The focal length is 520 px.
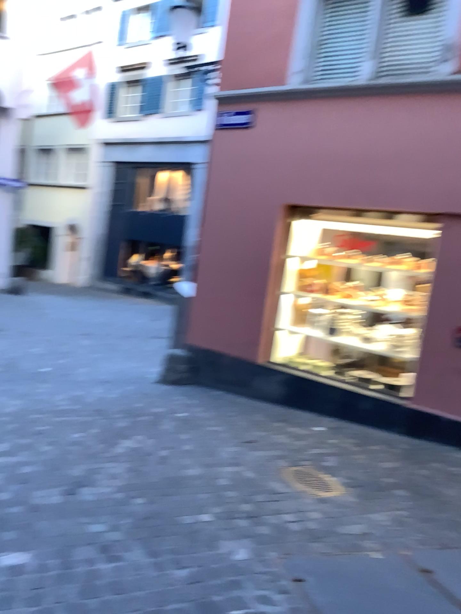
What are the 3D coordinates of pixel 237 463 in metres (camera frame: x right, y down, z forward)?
(0.06, 1.18, 3.74)

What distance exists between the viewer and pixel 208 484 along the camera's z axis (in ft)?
10.8

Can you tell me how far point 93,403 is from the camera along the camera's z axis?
495 centimetres

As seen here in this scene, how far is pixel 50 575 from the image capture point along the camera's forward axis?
2.16m

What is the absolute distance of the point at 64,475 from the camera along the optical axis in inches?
127

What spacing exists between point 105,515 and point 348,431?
2822 millimetres

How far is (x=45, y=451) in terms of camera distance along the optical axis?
142 inches

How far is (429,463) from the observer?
4.21 meters

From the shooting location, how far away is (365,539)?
2766 millimetres

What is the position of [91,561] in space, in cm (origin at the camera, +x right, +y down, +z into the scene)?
(-61, 116, 228)

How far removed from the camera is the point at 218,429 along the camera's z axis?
14.9 feet

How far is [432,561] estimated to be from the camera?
8.56 ft

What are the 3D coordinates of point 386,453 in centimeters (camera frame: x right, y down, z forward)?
(132, 129, 434)

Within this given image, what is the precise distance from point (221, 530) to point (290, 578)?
490mm
